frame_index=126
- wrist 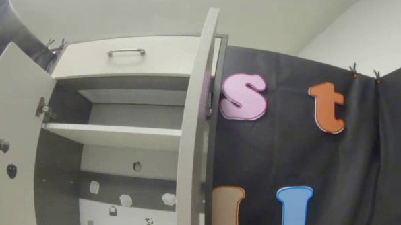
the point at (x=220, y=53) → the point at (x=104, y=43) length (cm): 37
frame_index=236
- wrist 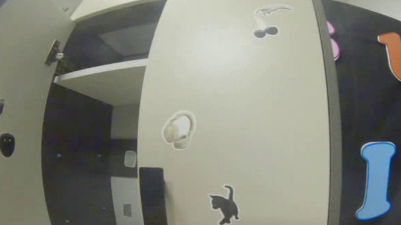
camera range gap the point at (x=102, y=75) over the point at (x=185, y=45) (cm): 10
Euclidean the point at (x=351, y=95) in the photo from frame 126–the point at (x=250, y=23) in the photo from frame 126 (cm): 179
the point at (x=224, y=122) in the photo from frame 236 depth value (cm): 26
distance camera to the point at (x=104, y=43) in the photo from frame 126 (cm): 61
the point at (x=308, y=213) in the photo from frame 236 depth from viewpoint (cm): 21
